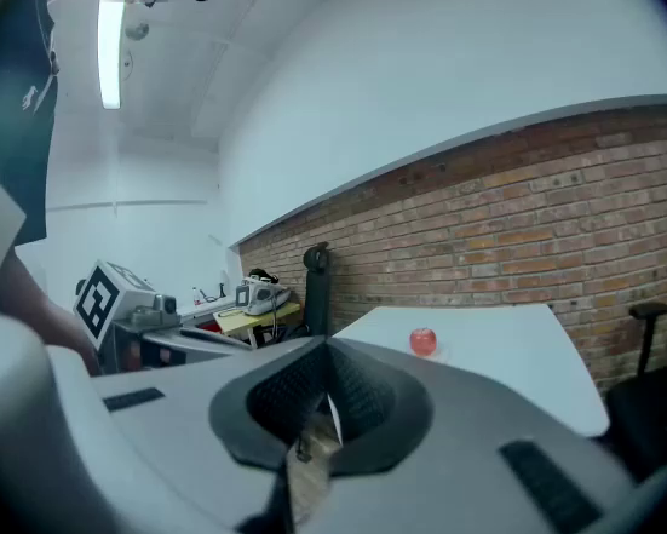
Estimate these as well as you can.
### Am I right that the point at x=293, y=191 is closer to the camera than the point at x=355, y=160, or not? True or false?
False

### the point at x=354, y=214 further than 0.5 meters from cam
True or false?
True

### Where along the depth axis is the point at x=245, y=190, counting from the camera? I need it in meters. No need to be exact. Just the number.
1.65

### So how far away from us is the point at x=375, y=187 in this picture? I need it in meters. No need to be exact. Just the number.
0.90

